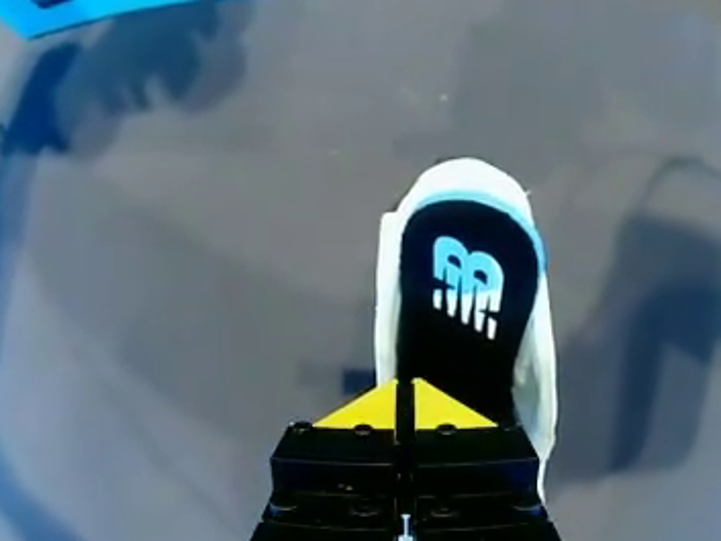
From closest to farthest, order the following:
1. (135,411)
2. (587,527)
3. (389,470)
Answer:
1. (389,470)
2. (587,527)
3. (135,411)

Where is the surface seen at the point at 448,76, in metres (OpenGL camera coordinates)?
(0.060, 0.135, -0.273)

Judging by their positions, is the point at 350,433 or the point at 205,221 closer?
the point at 350,433

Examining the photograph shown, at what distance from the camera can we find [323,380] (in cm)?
27.2

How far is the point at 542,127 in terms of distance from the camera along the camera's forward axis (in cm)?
26.3

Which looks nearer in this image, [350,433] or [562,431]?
[350,433]

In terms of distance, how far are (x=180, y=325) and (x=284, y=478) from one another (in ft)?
0.790

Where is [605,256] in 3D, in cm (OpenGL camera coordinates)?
(16.2, 0.6, -25.3)

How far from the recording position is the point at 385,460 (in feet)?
0.252

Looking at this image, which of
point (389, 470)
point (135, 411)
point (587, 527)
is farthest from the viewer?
point (135, 411)

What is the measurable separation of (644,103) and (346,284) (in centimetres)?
25.7

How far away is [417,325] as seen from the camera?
18.4cm

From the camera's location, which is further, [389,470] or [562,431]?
[562,431]

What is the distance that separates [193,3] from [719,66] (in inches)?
18.62

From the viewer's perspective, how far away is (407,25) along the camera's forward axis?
0.280 metres

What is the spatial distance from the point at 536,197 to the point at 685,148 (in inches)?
5.35

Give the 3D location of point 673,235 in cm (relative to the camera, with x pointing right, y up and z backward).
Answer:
(22.0, 1.9, -24.6)

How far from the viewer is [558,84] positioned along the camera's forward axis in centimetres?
26.3

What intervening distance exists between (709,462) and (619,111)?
28.7 centimetres

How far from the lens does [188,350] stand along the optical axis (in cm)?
28.5

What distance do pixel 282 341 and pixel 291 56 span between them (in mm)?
205

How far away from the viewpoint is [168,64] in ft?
0.999

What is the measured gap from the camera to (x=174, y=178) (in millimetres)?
295
